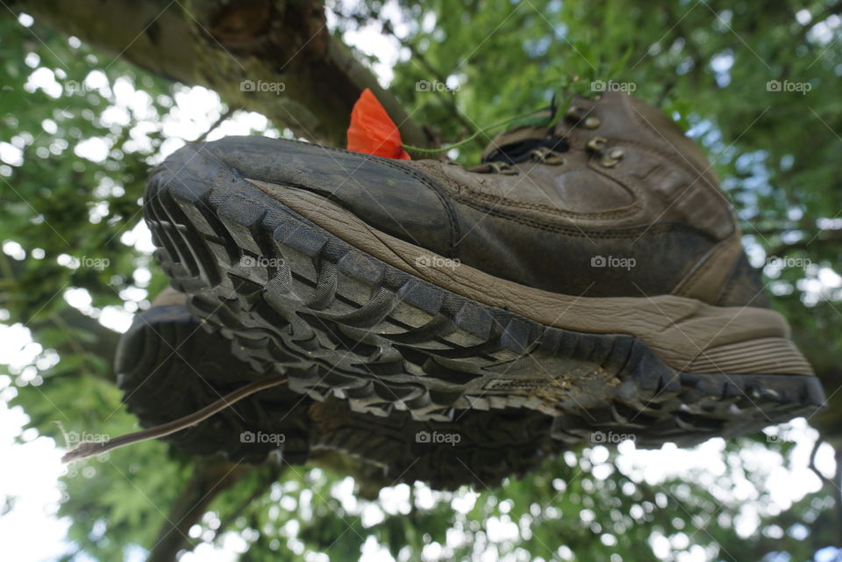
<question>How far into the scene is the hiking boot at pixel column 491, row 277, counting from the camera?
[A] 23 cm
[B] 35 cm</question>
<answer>B</answer>
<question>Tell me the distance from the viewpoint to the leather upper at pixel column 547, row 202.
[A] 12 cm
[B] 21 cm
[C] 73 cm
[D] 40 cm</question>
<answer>D</answer>
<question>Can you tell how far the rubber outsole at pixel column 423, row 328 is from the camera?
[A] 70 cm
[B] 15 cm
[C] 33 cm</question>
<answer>C</answer>
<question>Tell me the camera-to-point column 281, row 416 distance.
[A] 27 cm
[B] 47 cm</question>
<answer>B</answer>
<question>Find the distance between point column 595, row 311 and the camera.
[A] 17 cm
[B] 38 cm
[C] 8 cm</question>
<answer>B</answer>
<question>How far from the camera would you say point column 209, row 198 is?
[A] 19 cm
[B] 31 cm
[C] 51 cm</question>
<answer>B</answer>
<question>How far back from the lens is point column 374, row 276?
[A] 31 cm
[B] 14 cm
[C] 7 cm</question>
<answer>A</answer>
